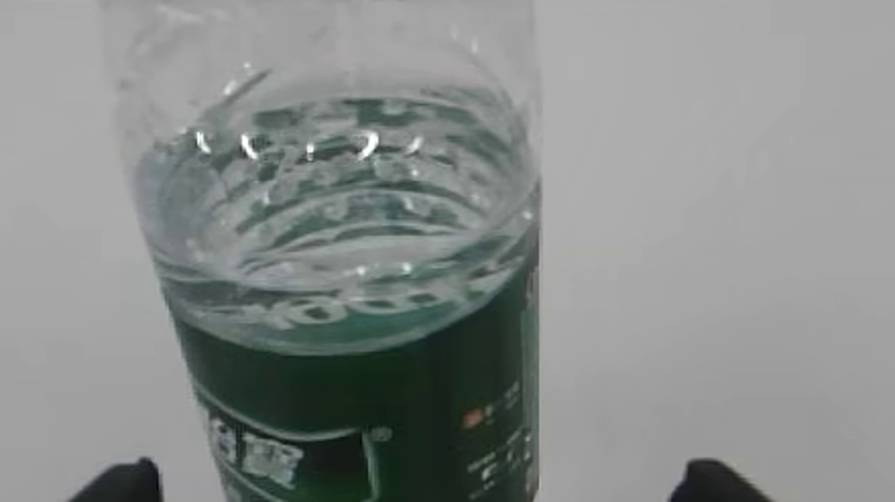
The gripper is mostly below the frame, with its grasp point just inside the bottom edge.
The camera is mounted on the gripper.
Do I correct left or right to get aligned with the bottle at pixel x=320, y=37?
Left
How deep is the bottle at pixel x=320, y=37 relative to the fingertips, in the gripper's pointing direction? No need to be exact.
30cm
